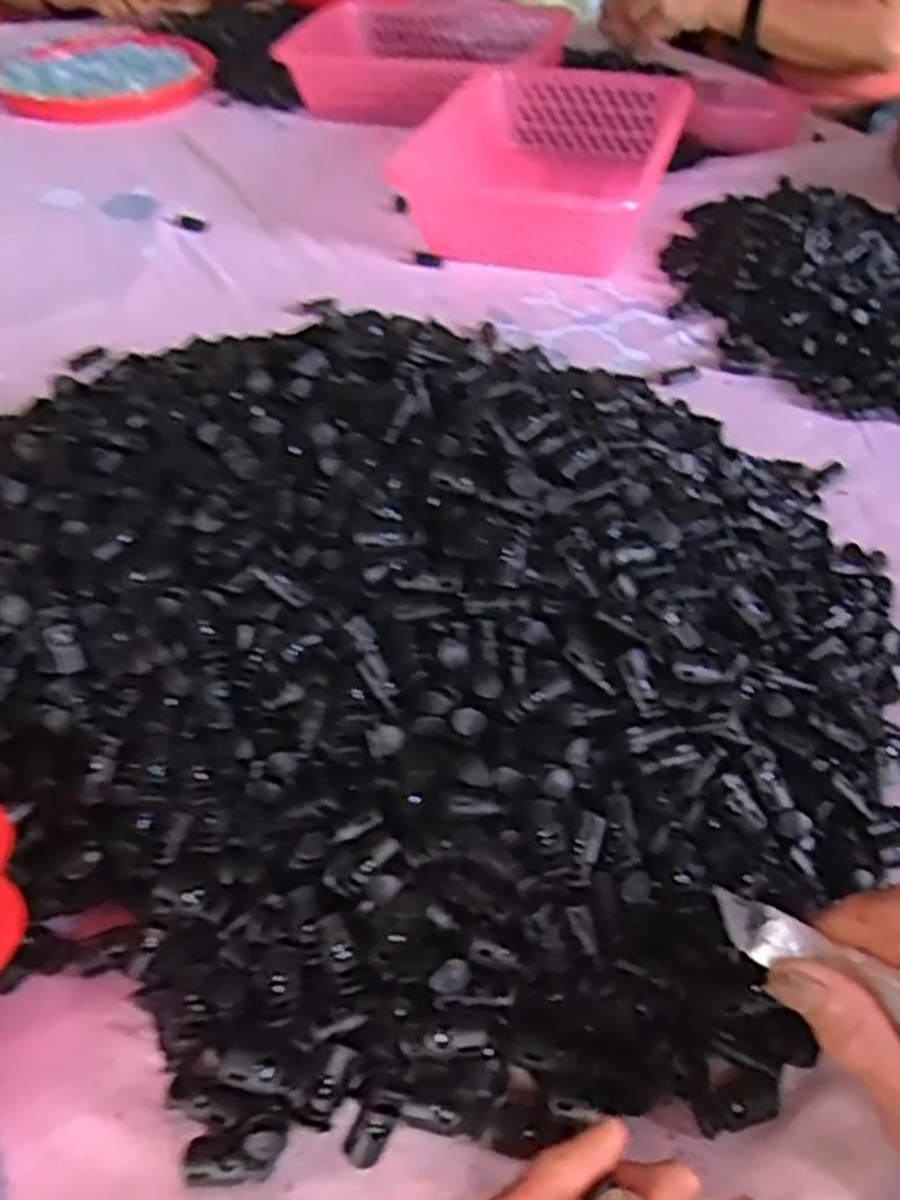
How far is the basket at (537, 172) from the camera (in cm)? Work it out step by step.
Edge pixels: (383, 170), (666, 170)
True size ≈ 26.2 cm
Apparent size = 666 - 383 = 283 px
Focal length ≈ 990 px
Distance from the camera = focal length × true size / apparent size = 990 × 26.2 / 283 = 91.7 cm
